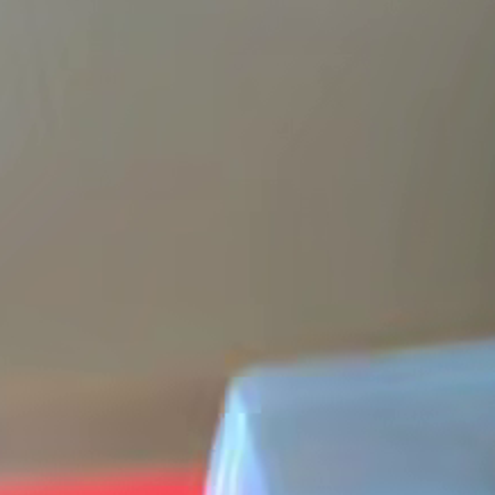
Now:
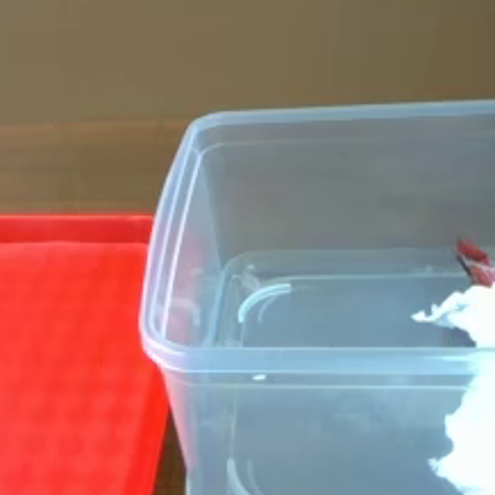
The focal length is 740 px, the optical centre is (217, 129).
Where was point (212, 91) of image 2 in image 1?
[253, 329]
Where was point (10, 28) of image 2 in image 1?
[58, 283]
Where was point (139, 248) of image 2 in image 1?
out of view
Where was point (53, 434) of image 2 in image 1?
out of view
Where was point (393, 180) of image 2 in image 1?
[434, 424]
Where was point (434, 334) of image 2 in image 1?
out of view
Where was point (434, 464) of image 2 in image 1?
out of view
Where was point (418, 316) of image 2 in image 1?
out of view
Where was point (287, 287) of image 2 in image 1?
out of view
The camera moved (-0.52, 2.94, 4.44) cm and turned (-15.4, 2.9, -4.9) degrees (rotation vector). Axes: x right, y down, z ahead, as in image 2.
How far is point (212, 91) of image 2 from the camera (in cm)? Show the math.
Match in image 1: (253, 329)
Lens distortion: small
Without the rotation = (253, 329) rotated by (15.4, -2.9, 4.9) degrees = (206, 126)
Parallax in y = 126 − 91 = 35 px
Pixels from centre = 126 − 129 = -3 px
Depth = (focal length × move down − pixels from centre × move ahead) / parallax = (740 × 2.94 − (-3) × 4.44) / 35 = (2175.6 − (-13.32)) / 35 = 2188.92 / 35 = 62.5 cm
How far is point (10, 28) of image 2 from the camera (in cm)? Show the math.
Match in image 1: (58, 283)
Lens distortion: small
Without the rotation = (58, 283) rotated by (15.4, -2.9, 4.9) degrees = (17, 67)
Parallax in y = 67 − 28 = 39 px
Pixels from centre = 67 − 129 = -62 px
Depth = (focal length × move down − pixels from centre × move ahead) / parallax = (740 × 2.94 − (-62) × 4.44) / 39 = (2175.6 − (-275.28)) / 39 = 2450.88 / 39 = 62.8 cm
